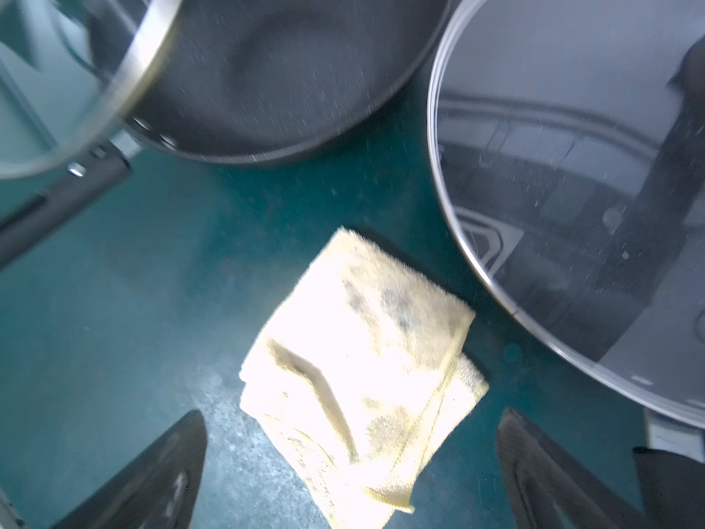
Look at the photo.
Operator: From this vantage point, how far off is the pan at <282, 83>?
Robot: 29.6 centimetres
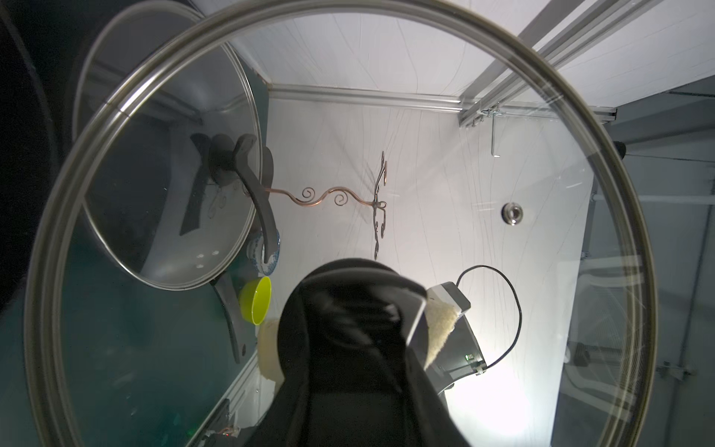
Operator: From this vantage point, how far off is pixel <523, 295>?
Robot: 74.3 centimetres
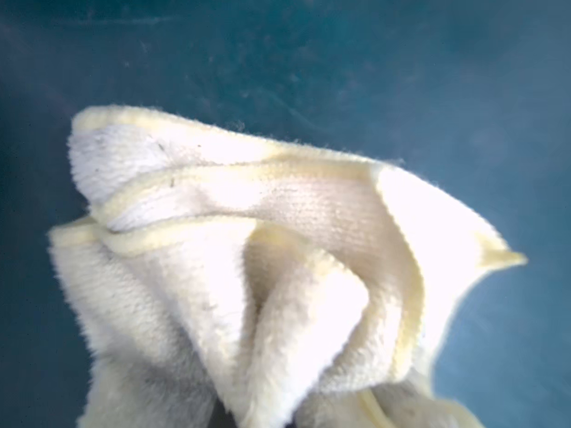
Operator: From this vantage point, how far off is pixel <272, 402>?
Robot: 6.7 centimetres
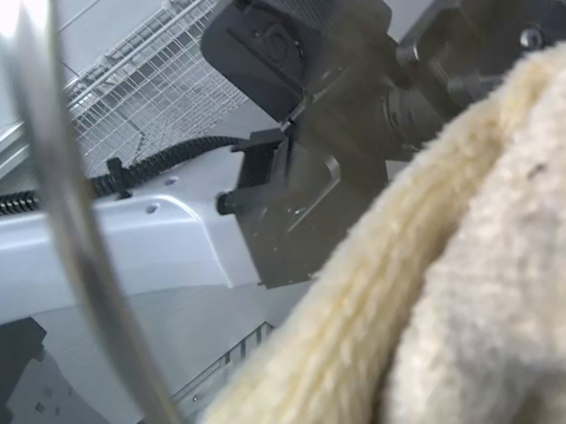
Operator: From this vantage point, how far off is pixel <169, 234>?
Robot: 25.5 centimetres
